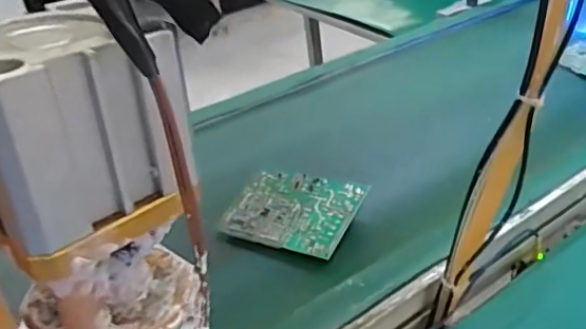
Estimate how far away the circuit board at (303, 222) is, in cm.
62.0
